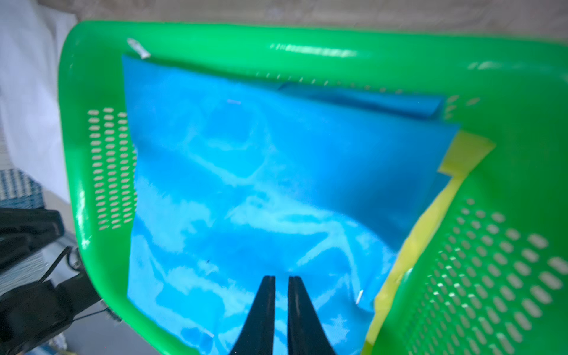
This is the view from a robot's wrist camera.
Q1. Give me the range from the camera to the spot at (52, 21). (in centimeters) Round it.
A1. 33 centimeters

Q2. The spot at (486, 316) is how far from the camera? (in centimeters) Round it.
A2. 12 centimeters

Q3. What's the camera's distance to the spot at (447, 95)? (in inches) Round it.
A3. 4 inches

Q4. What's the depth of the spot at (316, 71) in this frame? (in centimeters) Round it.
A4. 11 centimeters

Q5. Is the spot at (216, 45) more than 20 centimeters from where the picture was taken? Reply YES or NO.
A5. NO

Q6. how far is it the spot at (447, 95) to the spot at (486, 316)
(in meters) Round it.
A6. 0.12 meters

